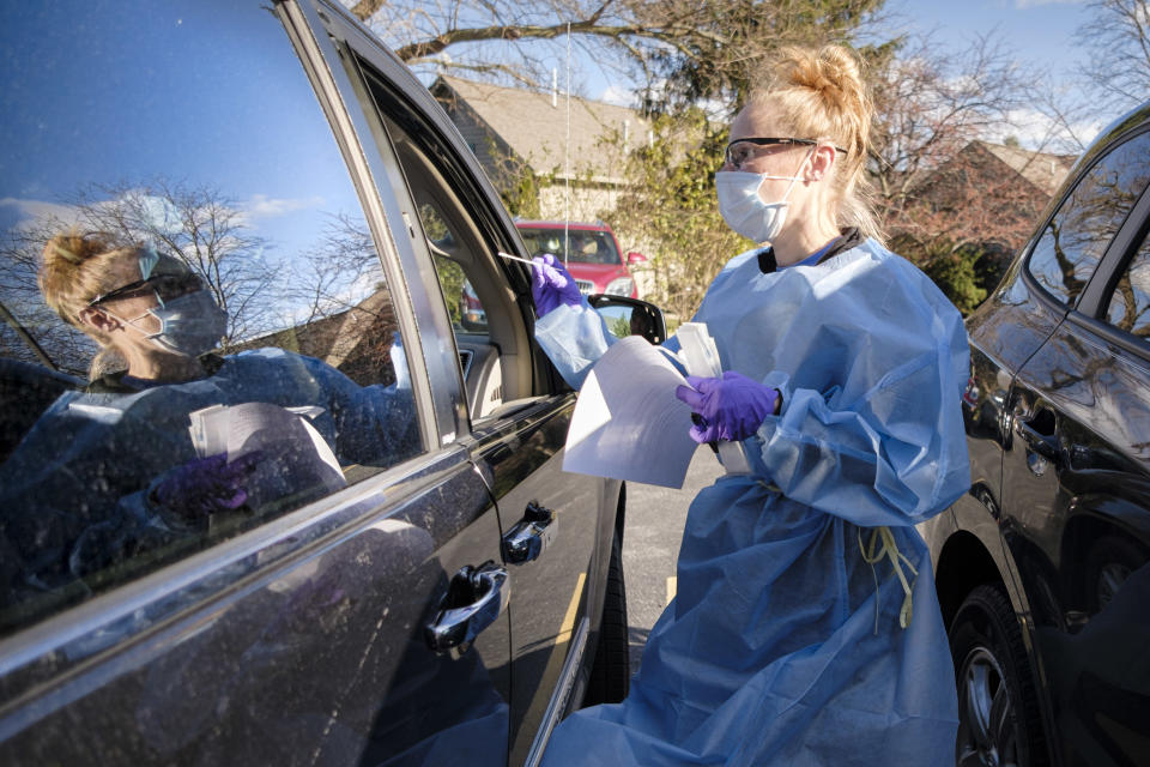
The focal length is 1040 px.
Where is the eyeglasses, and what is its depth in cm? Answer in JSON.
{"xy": [752, 145], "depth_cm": 140.3}
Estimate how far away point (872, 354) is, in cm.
118.4
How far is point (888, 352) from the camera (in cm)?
118.4
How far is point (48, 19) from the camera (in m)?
0.810
